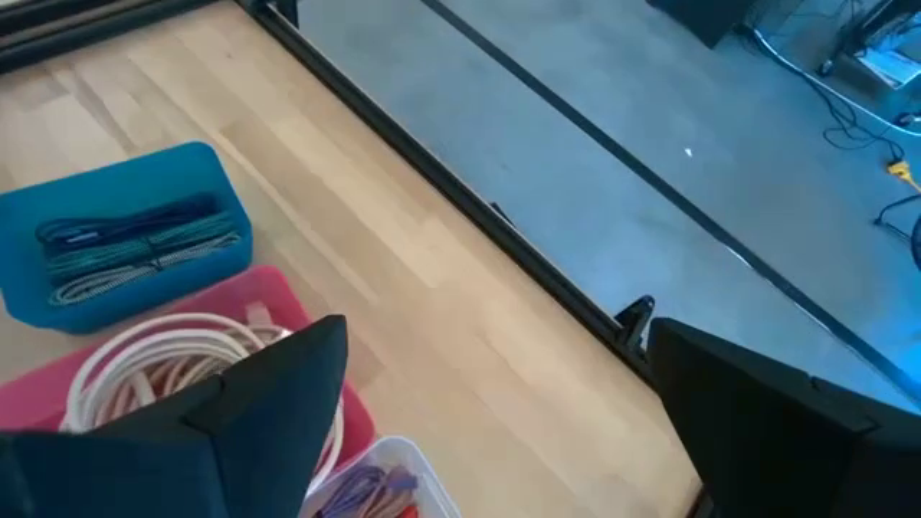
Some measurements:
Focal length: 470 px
Measured from the fingertips, the pink bin at (33,394) is 42.3 cm away.
